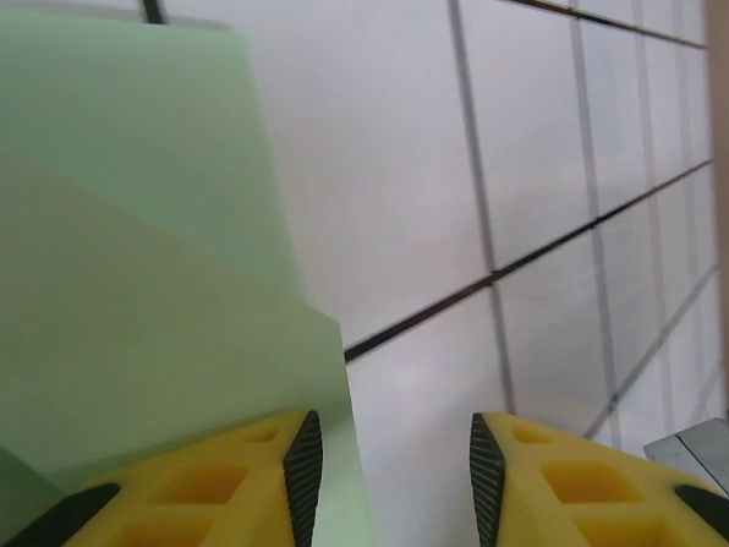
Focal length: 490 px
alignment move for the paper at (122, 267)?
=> Shift it 4.6 cm to the left and 3.5 cm up.
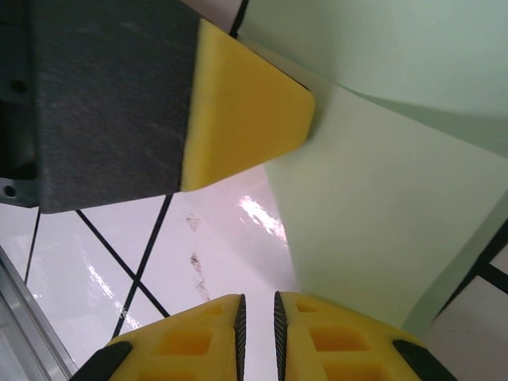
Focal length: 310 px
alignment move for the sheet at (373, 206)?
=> Shift it 3.3 cm to the right and 2.8 cm up.
